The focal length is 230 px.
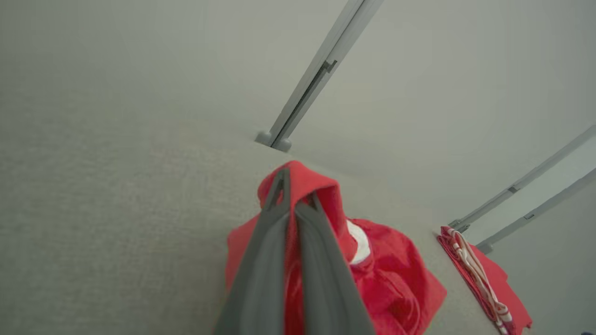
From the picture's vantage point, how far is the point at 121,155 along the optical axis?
0.694 ft

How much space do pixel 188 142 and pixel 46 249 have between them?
0.545 ft

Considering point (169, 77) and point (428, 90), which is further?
point (428, 90)

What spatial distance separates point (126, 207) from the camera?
17.8 centimetres

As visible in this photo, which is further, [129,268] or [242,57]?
[242,57]

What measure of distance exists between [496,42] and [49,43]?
107.1 cm

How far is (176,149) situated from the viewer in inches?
10.08

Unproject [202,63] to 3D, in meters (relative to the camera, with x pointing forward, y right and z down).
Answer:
(0.521, -0.219, -0.230)

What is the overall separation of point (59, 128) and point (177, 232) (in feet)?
0.492

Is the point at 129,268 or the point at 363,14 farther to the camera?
the point at 363,14

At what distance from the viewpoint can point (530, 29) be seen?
0.574 m

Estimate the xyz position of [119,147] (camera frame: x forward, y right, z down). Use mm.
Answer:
(216, -173, -15)

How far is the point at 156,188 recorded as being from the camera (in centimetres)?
20.4

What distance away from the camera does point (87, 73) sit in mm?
493

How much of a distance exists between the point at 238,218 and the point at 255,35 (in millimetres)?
439

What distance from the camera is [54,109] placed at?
21.1cm

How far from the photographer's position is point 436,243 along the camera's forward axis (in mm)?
437

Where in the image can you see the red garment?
[391,278]
